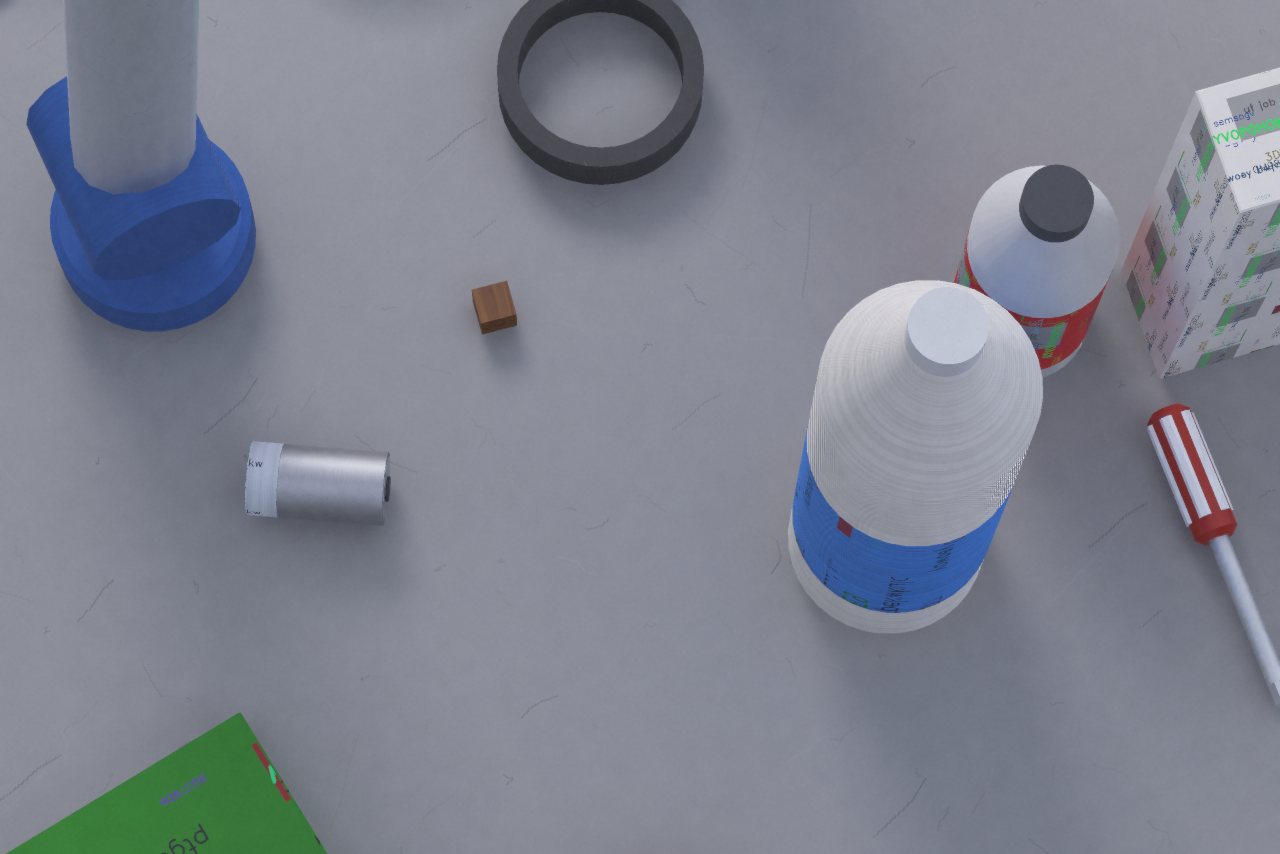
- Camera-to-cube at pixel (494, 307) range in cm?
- That's 173 cm.
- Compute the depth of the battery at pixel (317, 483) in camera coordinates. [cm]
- It's roughly 169 cm from the lens.
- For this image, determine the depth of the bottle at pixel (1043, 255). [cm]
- Close to 161 cm.
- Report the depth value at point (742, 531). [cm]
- Point (742, 531) sits about 172 cm away.
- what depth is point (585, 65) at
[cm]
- It's roughly 178 cm from the lens.
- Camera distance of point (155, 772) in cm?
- 165 cm.
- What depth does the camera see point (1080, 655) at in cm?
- Somewhere near 170 cm.
